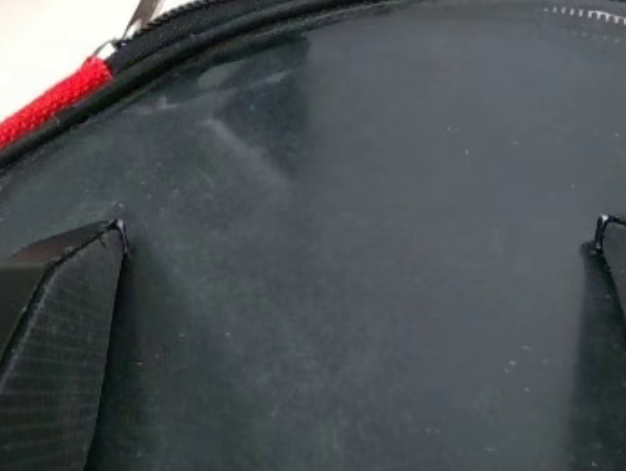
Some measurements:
The range from the camera to the table tennis paddle @ <444, 296> is 100 millimetres.
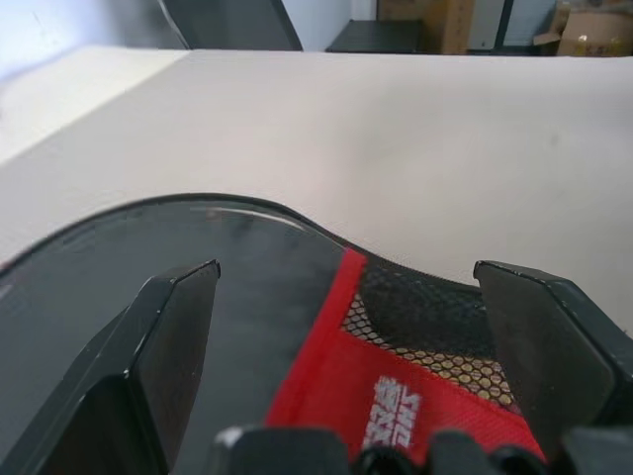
The range from the camera to point <173, 300> is 73 millimetres.
